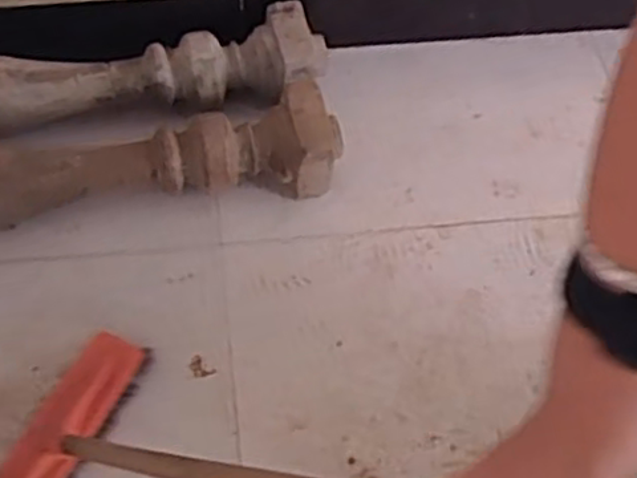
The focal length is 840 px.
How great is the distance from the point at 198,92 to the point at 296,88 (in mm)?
131

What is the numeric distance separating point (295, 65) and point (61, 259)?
389mm

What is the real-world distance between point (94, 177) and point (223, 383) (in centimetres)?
29.6

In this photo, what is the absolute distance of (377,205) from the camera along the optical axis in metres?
1.10

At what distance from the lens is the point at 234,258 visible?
105.9cm

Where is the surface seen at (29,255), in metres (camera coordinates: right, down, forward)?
(-0.361, 0.021, 1.027)

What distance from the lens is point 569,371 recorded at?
394 millimetres

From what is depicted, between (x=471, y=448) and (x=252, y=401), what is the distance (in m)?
0.25

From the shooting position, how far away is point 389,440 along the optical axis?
969 millimetres

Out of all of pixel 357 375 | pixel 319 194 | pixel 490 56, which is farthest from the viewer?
pixel 490 56

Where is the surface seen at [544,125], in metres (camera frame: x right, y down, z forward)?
(0.309, -0.156, 1.184)

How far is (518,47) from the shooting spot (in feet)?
4.13

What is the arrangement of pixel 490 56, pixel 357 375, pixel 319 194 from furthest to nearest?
pixel 490 56 > pixel 319 194 > pixel 357 375

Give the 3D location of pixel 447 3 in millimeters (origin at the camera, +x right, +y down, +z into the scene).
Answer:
(179, -327, 1180)

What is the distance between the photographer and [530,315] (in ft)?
3.40

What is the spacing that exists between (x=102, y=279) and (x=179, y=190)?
14.6cm

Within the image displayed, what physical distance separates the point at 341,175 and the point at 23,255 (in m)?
0.42

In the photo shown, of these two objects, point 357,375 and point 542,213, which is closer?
point 357,375

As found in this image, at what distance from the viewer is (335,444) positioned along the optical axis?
961mm

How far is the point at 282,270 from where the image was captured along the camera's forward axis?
3.470ft

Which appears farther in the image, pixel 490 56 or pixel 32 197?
pixel 490 56

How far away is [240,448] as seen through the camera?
0.94 m
